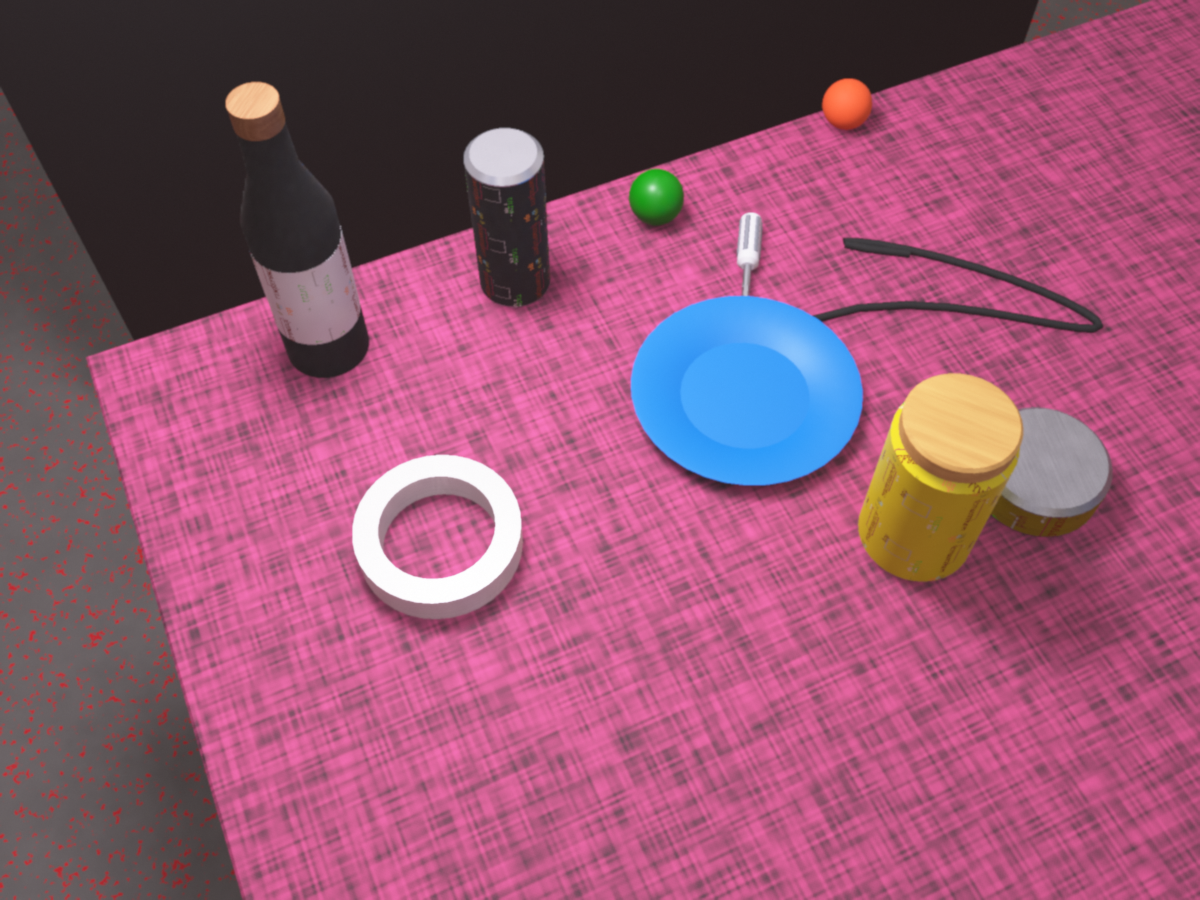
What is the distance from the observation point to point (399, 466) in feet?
2.700

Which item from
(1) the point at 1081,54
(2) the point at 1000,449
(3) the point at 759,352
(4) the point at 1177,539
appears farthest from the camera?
(1) the point at 1081,54

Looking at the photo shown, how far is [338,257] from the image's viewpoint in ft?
2.659

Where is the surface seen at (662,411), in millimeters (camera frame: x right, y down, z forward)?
(43, -27, 861)

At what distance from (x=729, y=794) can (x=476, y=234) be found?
0.414 m

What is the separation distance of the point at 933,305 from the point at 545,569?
0.353m

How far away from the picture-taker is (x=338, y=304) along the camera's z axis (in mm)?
836

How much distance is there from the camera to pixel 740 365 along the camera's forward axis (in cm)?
89.1

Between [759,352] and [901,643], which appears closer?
[901,643]

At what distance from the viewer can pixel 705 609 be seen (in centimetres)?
79.3

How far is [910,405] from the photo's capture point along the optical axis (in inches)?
27.99

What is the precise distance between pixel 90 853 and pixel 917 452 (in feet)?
3.403

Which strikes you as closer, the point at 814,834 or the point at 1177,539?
the point at 814,834

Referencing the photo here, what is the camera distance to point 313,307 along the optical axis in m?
0.825

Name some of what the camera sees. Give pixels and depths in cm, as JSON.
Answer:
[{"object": "ball", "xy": [847, 104], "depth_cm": 99.2}, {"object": "can", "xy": [1054, 476], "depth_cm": 80.4}]

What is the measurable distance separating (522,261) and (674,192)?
5.50 inches

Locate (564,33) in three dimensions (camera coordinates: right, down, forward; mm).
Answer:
(-38, -441, 1316)

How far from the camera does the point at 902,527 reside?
0.753 metres
